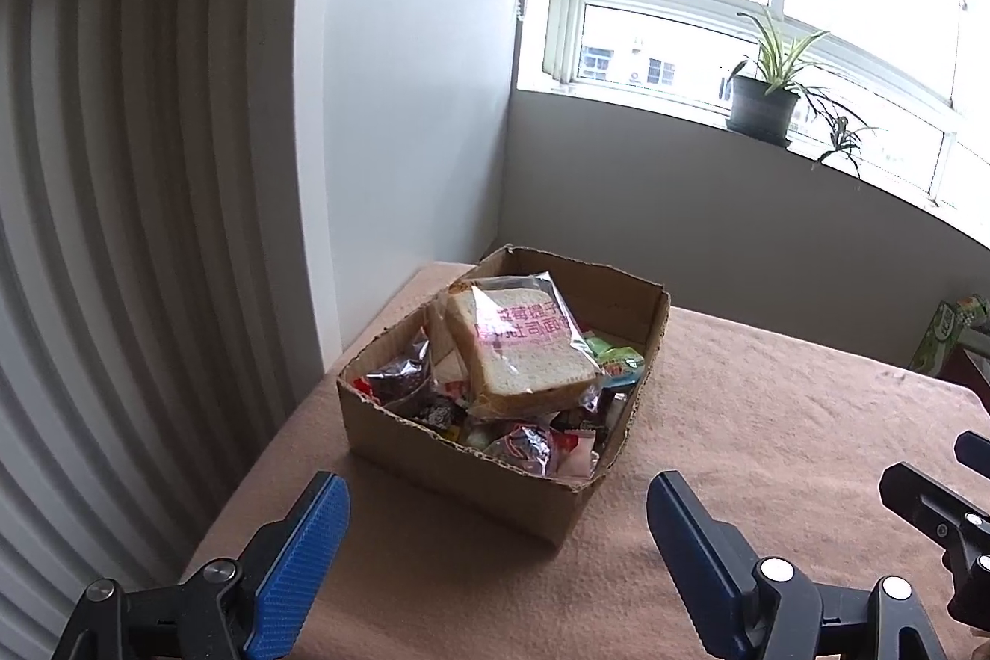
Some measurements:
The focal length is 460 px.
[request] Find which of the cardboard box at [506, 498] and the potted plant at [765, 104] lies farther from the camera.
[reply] The potted plant.
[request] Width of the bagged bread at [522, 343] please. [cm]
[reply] 8.0 centimeters.
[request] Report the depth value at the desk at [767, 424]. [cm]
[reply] 34.5 centimeters.
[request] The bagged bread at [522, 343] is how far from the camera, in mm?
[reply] 299 millimeters.
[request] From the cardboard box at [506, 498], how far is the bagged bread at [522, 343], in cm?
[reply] 11.4 centimeters.
